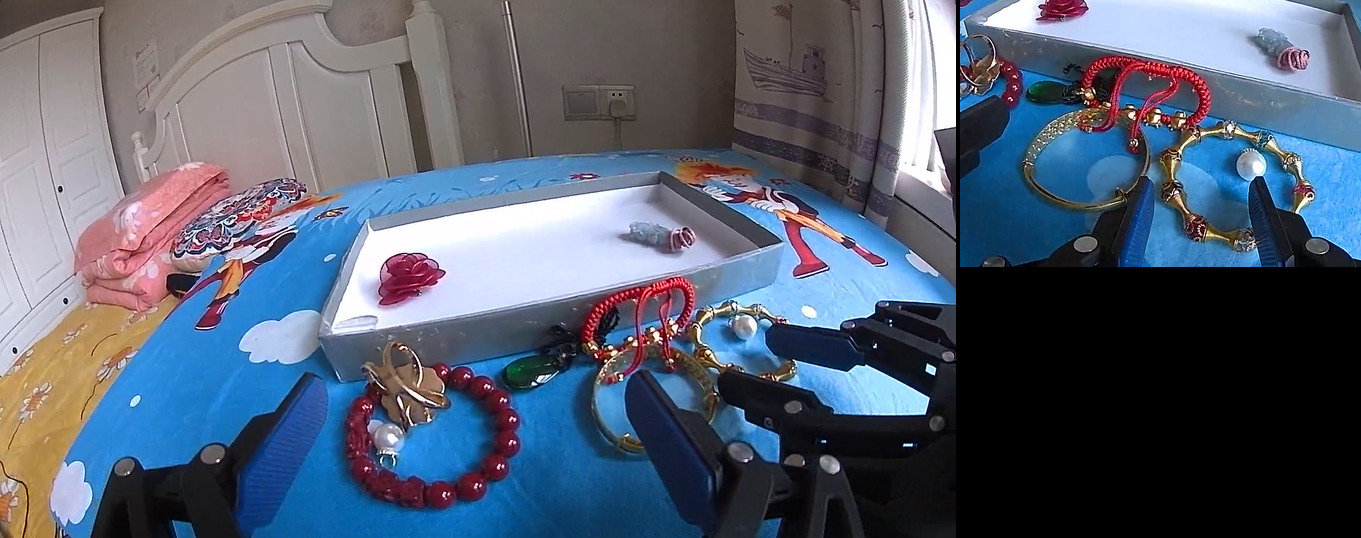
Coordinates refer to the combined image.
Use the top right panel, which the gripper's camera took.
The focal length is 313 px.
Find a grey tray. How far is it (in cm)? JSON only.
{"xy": [1249, 101], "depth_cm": 15.8}
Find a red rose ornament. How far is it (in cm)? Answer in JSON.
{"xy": [1062, 5], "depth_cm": 23.9}
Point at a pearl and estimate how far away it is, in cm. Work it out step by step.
Position in the image: (1252, 164)
Edges: (1240, 176), (1262, 154)
Size in the image = sqrt((1262 - 1240)^2 + (176 - 154)^2) = 31 px
True size: about 1.4 cm
Depth = focal length * true size / size in the image = 313 * 1.4 / 31 = 14.1 cm
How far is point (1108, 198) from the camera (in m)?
0.129
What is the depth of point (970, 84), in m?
0.164
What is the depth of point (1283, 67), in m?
0.212
